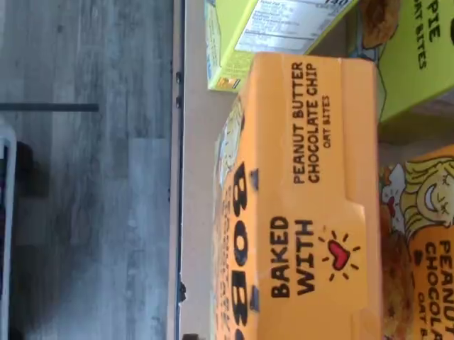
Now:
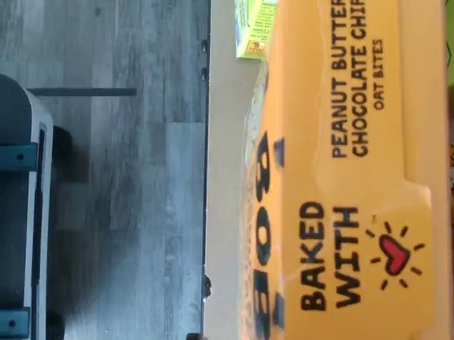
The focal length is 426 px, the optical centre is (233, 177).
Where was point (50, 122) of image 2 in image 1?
[13, 138]
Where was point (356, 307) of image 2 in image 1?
[311, 294]
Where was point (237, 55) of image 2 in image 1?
[209, 87]
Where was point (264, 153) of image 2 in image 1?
[242, 178]
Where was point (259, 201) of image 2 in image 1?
[237, 216]
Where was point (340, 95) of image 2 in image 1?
[299, 136]
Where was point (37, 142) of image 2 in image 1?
[1, 159]
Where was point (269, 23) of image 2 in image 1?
[237, 64]
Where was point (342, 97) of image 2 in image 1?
[300, 138]
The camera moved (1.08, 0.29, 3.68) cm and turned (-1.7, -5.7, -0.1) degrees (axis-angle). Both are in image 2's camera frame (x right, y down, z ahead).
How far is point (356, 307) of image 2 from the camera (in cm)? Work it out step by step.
Same point in image 1: (311, 294)
Lens distortion: small
Corrected for the turn = (311, 294) rotated by (1.7, 5.7, 0.1) degrees = (355, 283)
Parallax in y = 283 − 307 = -24 px
Pixels from centre = 283 − 177 = 106 px
Depth = (focal length × move down − pixels from centre × move ahead) ÷ parallax = (426 × 0.29 − 106 × 3.68) ÷ (-24) = (123.54 − 390.08) ÷ (-24) = -266.54 ÷ (-24) = 11.1 cm
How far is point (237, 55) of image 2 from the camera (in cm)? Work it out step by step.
Same point in image 1: (209, 87)
Lens distortion: small
Corrected for the turn = (209, 87) rotated by (1.7, 5.7, 0.1) degrees = (252, 74)
Parallax in y = 74 − 55 = 19 px
Pixels from centre = 74 − 177 = -103 px
Depth = (focal length × move down − pixels from centre × move ahead) ÷ parallax = (426 × 0.29 − (-103) × 3.68) ÷ 19 = (123.54 − (-379.04)) ÷ 19 = 502.58 ÷ 19 = 26.5 cm
